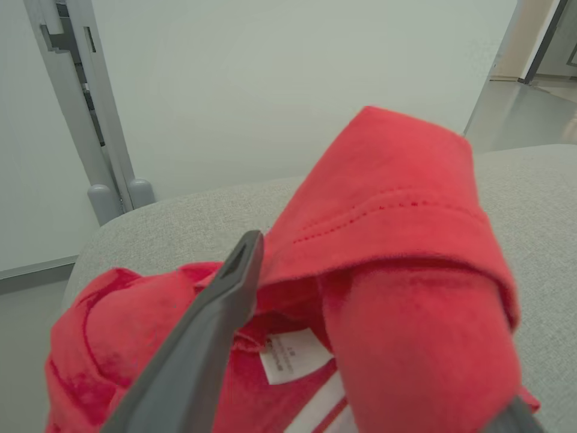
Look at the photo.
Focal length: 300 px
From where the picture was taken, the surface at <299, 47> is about 61 centimetres away.
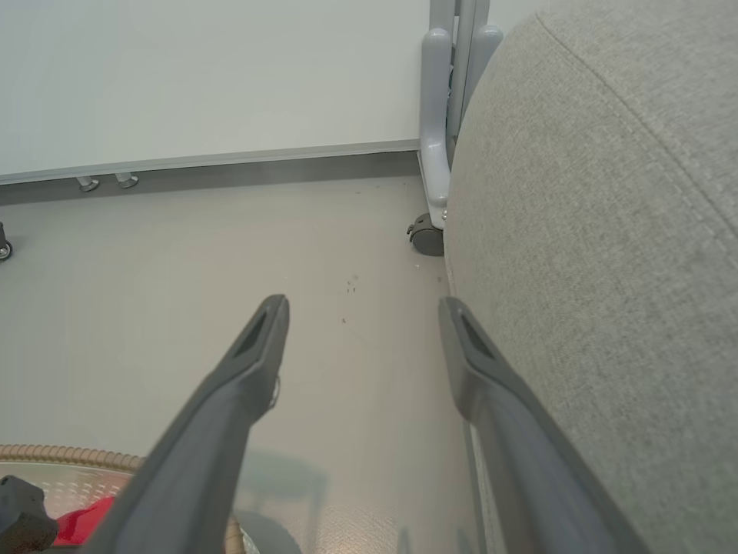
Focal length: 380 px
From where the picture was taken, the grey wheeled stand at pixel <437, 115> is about 63 centimetres away.
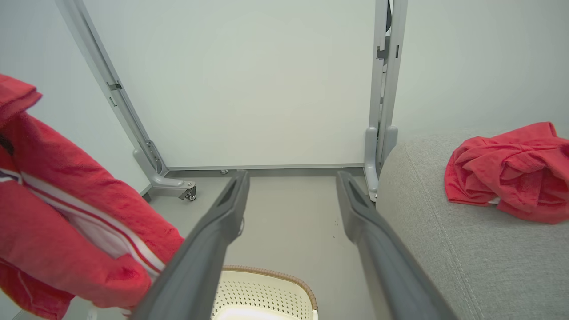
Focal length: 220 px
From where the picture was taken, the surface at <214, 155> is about 104 centimetres away.
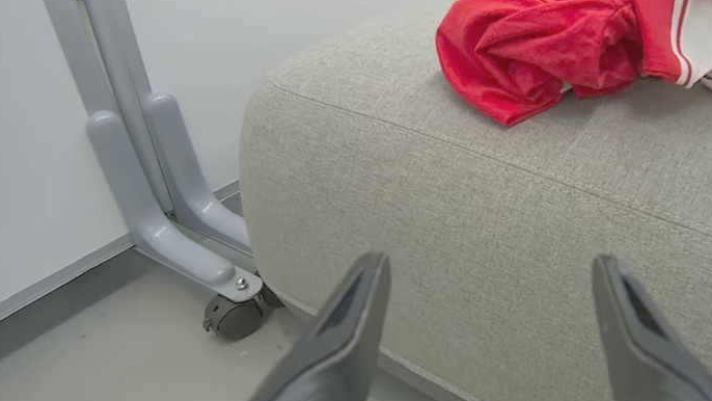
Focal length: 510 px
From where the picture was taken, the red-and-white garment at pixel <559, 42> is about 33 centimetres away.
